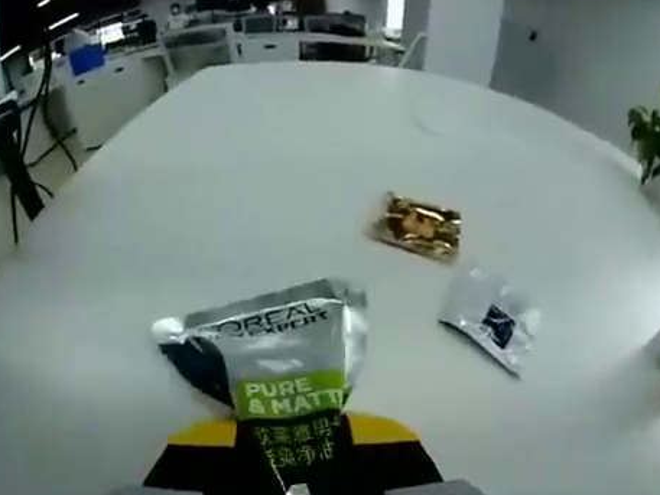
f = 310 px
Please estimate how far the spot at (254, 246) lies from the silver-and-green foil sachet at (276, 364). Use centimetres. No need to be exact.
Straight line: 10 cm.

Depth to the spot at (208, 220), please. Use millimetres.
Looks like 211 mm.

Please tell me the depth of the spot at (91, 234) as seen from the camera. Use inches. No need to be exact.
8 in from the camera.

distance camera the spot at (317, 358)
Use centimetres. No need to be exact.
11 cm or so.

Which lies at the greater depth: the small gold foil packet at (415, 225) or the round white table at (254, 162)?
The round white table, it's more distant.

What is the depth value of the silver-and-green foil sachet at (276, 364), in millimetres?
Looks like 108 mm.

